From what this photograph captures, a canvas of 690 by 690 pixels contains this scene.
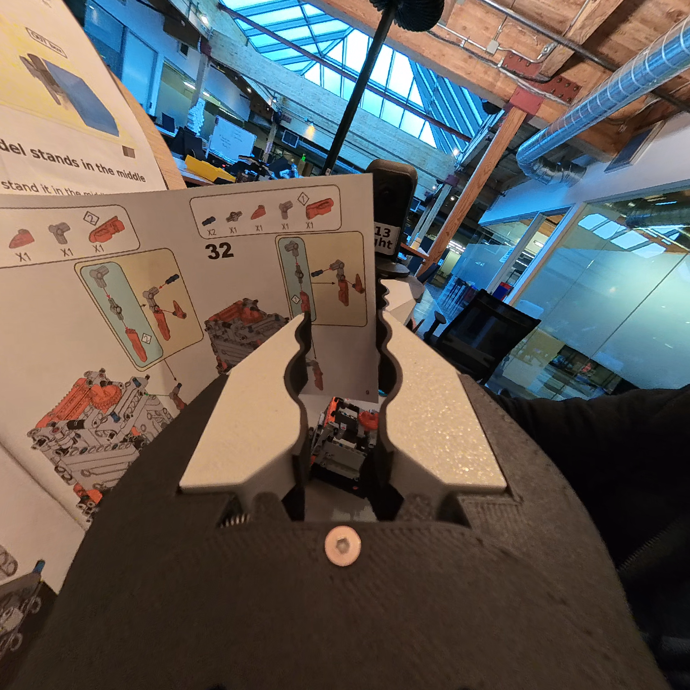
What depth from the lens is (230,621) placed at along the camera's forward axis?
4.1 cm

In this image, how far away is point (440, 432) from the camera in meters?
0.074

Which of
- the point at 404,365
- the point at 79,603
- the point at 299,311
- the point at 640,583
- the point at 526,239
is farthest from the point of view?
the point at 526,239

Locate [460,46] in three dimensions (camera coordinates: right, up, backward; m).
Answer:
(1.270, 3.285, -3.182)

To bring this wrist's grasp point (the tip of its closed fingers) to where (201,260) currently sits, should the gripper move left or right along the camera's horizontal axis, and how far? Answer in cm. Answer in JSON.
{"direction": "left", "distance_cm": 7.0}

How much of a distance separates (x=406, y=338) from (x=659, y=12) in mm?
4280

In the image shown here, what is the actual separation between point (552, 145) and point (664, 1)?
1.061m

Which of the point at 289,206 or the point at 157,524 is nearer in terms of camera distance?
the point at 157,524

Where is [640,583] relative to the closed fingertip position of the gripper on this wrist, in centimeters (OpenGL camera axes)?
(32.8, -28.0, -16.9)

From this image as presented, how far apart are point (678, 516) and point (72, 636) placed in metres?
0.522

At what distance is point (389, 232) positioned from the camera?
27.4 cm

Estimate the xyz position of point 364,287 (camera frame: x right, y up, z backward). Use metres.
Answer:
(0.009, 0.028, -0.138)

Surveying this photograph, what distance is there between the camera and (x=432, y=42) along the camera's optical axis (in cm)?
325.3

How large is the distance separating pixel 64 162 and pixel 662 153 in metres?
4.346

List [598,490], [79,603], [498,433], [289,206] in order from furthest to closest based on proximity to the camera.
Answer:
[598,490]
[289,206]
[498,433]
[79,603]

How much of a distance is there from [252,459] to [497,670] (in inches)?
2.10

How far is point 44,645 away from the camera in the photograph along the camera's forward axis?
4.2 centimetres

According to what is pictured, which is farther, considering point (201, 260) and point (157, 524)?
point (201, 260)

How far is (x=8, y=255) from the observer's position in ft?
0.309

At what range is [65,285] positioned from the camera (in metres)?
0.108

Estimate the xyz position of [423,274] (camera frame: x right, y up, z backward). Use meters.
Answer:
(0.893, 0.799, -3.276)

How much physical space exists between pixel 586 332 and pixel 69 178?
3422mm

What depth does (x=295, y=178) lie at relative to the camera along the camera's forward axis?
0.401 ft

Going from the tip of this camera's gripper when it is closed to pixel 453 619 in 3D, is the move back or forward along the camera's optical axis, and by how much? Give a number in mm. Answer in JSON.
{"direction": "back", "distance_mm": 110}

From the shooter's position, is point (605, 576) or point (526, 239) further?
point (526, 239)

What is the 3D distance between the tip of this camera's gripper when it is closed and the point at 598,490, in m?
0.471

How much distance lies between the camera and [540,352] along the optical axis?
3968 mm
